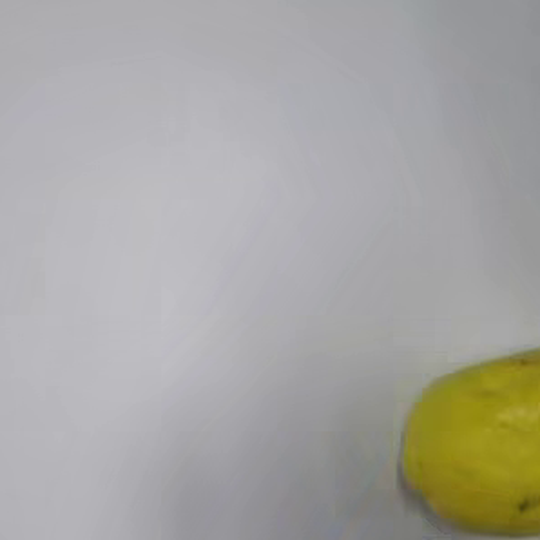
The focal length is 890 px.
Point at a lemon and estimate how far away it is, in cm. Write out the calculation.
Pixel: (537, 441)
Opposite edges: (538, 348), (538, 535)
Size in pixels = 535 − 348 = 187 px
Physical size ≈ 6.1 cm
Depth = focal length × physical size / size in pixels = 890 × 6.1 / 187 = 29.0 cm
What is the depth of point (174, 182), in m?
0.355
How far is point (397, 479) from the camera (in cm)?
33.9
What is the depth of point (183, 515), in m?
0.351
